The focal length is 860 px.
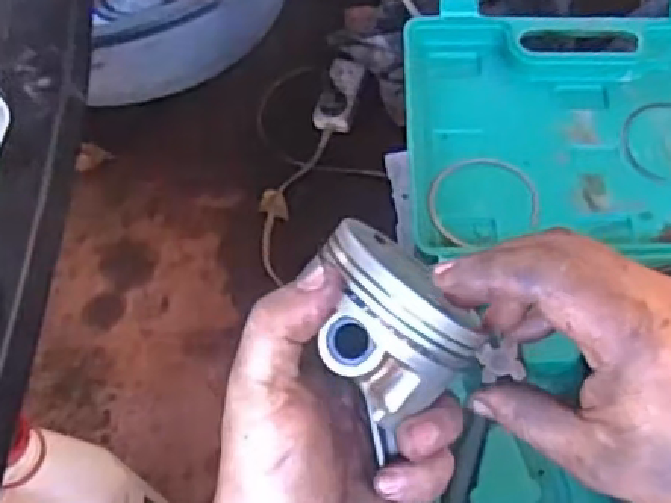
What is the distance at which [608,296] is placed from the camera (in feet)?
0.89

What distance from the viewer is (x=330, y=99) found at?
3.486ft

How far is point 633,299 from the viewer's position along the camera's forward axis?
27.5 cm

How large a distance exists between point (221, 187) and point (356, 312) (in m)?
0.77

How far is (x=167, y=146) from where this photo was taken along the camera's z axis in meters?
1.12

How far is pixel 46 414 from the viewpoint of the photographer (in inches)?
36.97

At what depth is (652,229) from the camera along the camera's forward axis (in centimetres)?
57.6

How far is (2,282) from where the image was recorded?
50.7 cm

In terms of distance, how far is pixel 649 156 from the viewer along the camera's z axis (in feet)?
1.99

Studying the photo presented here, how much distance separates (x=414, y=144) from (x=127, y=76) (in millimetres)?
533

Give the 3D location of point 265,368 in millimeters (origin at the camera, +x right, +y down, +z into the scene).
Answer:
(-23, 42, 312)

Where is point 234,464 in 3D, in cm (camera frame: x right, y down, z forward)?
(-3.4, 7.6, 31.7)

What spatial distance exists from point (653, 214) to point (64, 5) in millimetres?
440

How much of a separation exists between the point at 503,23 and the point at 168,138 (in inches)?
22.66

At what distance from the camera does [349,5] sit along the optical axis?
1177 mm

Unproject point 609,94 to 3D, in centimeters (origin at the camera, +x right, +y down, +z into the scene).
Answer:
(21.4, -12.2, 64.2)
